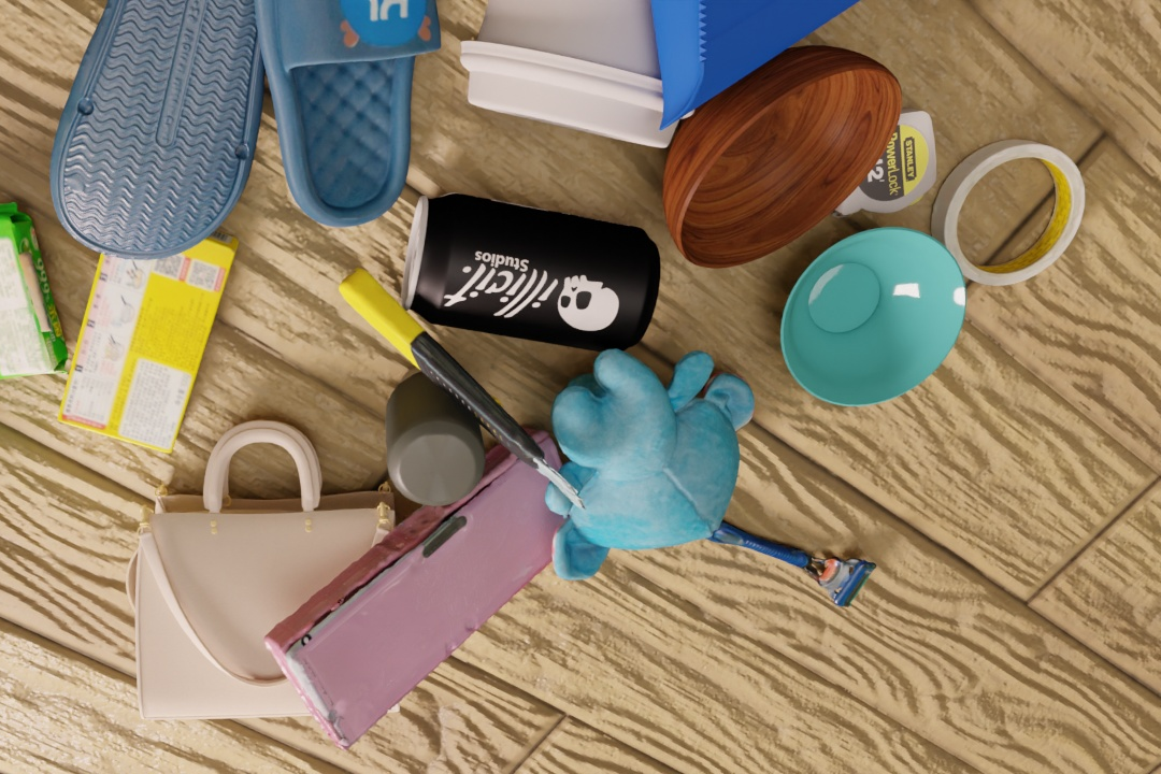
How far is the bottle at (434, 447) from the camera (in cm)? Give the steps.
Opposite edges: (420, 372), (420, 505)
Physical size across the view ~ 8.4 cm
Size in pixels = 505 - 372 = 133 px
Focal length ~ 990 px
Depth = focal length * physical size / size in pixels = 990 * 8.4 / 133 = 62.5 cm
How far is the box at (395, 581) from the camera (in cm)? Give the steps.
Opposite edges: (301, 697), (543, 477)
Physical size across the view ~ 21.5 cm
Size in pixels = sqrt((543 - 301)**2 + (697 - 477)**2) = 327 px
Depth = focal length * physical size / size in pixels = 990 * 21.5 / 327 = 65.1 cm
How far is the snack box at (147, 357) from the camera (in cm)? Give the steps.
Opposite edges: (221, 234), (155, 450)
Physical size across the view ~ 14.4 cm
Size in pixels = sqrt((221 - 155)**2 + (450 - 234)**2) = 226 px
Depth = focal length * physical size / size in pixels = 990 * 14.4 / 226 = 63.1 cm
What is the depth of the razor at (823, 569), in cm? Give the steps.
Opposite edges: (709, 538), (866, 581)
Physical size across the view ~ 12.3 cm
Size in pixels = sqrt((866 - 709)**2 + (581 - 538)**2) = 163 px
Depth = focal length * physical size / size in pixels = 990 * 12.3 / 163 = 74.7 cm
